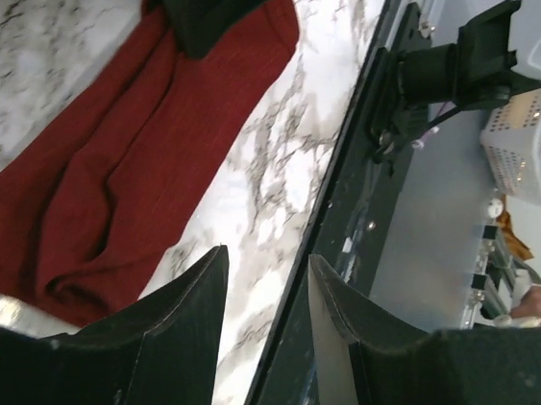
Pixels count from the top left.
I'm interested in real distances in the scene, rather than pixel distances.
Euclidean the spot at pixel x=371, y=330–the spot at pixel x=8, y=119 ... 18.9 cm
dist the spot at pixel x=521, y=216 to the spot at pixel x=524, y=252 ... 17.4 cm
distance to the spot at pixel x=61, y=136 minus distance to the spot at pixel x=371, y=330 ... 11.2 cm
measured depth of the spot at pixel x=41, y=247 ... 16.6 cm
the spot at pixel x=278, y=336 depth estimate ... 32.7 cm
